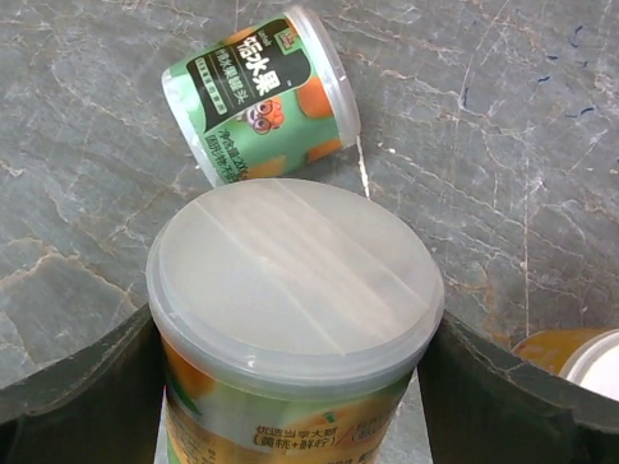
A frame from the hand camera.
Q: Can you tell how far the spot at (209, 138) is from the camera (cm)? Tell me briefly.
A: It's about 20.9 centimetres away.
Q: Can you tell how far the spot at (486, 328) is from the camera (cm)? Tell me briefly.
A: It's about 24.8 centimetres away.
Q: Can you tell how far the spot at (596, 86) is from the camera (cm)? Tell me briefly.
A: It's about 27.0 centimetres away.
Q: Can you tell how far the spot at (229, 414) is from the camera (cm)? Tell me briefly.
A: It's about 10.9 centimetres away.
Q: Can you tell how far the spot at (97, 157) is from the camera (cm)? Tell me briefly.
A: It's about 27.3 centimetres away.
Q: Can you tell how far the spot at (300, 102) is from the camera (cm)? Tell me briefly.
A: It's about 20.9 centimetres away.
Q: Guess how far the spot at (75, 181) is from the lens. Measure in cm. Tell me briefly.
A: Looks like 27.0 centimetres.
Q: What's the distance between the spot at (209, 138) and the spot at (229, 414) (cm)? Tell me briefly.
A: Somewhere around 13.0 centimetres.
